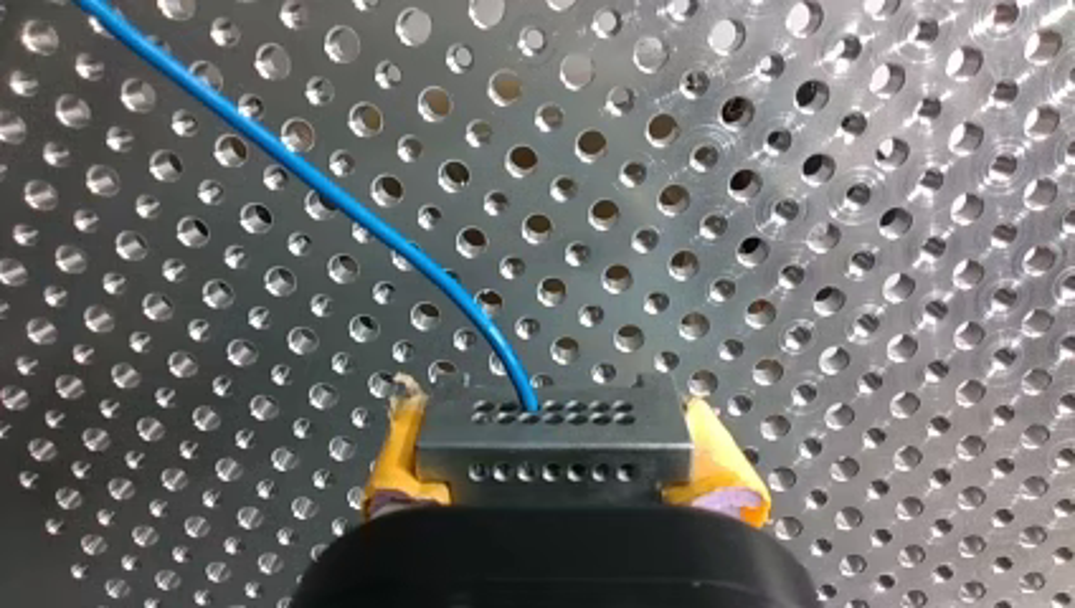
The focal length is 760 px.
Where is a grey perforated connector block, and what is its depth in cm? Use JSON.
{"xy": [594, 449], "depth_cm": 11.8}
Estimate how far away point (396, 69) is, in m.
0.211
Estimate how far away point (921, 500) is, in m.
0.255
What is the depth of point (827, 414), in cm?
24.5
